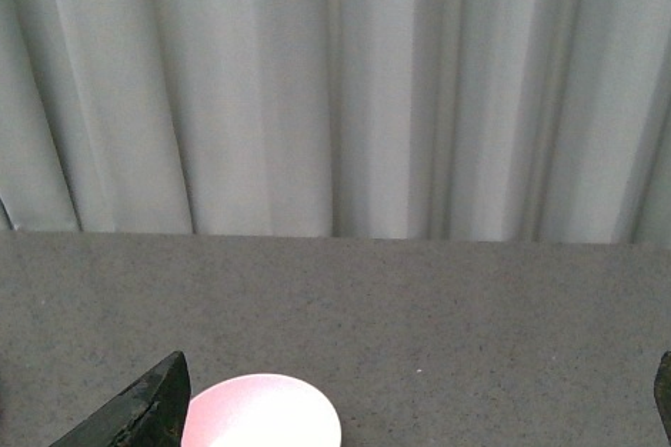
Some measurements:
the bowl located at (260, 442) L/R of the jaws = Left.
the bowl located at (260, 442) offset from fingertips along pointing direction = 22 centimetres.
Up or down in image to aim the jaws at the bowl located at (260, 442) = Down.
